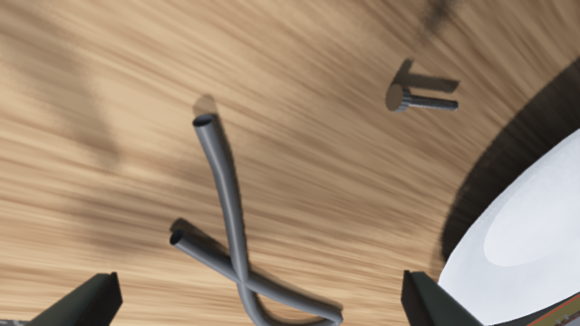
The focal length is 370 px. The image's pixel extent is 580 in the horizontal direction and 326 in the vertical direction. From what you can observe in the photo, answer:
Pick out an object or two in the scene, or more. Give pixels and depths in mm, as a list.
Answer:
- plate (523, 243): 236 mm
- bolt (403, 98): 125 mm

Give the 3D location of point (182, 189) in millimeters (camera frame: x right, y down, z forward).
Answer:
(-38, 9, 132)

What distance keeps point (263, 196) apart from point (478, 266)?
160mm

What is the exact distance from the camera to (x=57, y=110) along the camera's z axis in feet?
0.336

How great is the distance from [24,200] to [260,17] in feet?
0.300

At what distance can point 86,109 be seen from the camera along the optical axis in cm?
10.4

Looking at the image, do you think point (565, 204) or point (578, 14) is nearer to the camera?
point (578, 14)

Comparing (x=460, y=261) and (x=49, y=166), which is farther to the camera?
(x=460, y=261)

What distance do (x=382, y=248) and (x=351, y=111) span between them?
0.094 m

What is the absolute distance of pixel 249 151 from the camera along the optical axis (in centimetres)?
13.1

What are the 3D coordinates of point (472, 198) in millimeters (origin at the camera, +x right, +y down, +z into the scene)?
(94, 19, 194)

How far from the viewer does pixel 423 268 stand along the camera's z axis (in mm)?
226

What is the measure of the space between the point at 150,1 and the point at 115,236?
0.085 meters

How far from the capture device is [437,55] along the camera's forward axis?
0.426ft

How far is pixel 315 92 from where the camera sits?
124 mm

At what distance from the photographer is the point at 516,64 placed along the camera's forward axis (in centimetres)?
14.4

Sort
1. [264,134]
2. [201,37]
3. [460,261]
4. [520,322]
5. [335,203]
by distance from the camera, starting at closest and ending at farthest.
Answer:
[201,37]
[264,134]
[335,203]
[460,261]
[520,322]

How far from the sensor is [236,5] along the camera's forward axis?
0.099 metres
